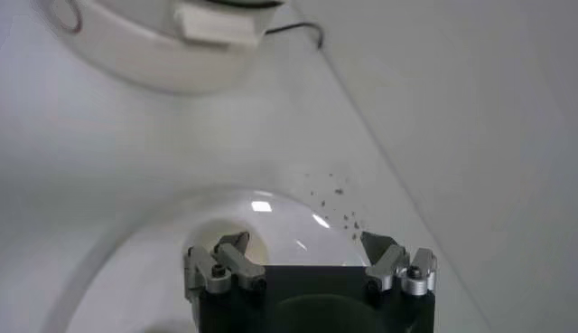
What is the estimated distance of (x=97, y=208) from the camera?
28.1 cm

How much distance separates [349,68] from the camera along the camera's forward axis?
0.54 meters

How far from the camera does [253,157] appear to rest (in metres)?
0.38

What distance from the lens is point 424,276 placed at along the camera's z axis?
0.485 feet

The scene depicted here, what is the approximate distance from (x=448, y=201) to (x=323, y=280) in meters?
0.40

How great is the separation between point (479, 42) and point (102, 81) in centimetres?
48.4

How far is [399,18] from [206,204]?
0.41 metres

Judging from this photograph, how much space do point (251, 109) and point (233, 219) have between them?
161 mm

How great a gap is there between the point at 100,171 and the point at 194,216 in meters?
0.10

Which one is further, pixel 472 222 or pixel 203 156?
pixel 472 222

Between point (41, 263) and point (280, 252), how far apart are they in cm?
21.8

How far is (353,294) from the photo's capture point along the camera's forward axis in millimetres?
143

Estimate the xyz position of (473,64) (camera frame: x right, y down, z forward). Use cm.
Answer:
(25.6, -14.5, 41.3)

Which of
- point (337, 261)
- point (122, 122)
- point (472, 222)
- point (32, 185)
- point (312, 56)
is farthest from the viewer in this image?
point (312, 56)

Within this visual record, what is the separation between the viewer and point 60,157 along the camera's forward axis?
28.4cm

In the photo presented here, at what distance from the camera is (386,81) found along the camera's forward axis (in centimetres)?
50.7

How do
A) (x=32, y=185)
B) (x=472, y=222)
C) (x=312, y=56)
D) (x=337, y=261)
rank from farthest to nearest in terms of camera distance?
(x=312, y=56)
(x=472, y=222)
(x=337, y=261)
(x=32, y=185)

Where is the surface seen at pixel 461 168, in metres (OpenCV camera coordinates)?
(0.259, 0.001, 0.449)

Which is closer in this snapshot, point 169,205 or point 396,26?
point 169,205

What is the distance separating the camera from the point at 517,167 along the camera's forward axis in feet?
1.26

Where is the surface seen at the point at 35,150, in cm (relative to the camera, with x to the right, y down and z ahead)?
(-24.3, -1.6, 27.7)

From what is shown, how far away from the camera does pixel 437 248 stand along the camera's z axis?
46.3 centimetres

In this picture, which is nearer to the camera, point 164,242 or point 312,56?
point 164,242
